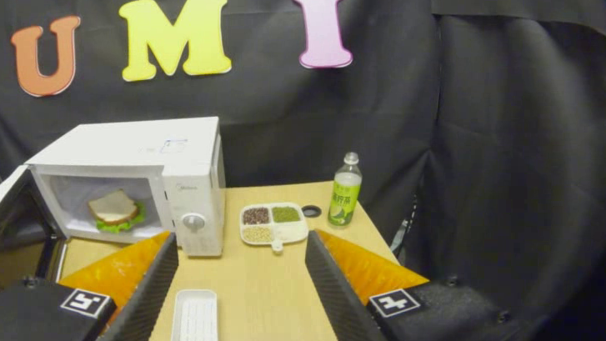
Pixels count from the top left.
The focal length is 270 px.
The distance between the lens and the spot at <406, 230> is 126 centimetres.
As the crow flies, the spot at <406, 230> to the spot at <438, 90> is 76 centimetres.
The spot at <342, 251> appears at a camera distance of 13 centimetres.
